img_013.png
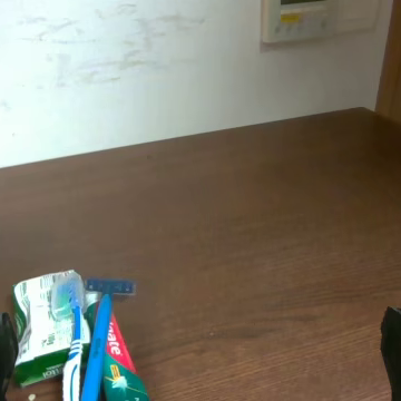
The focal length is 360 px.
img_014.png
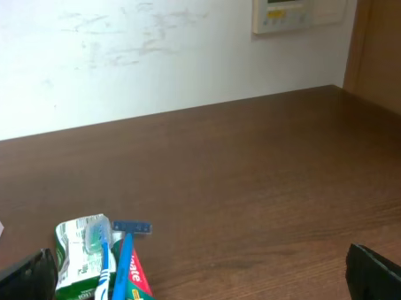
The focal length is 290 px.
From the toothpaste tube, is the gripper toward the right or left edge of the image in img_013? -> Right.
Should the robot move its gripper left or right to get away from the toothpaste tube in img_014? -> Right.
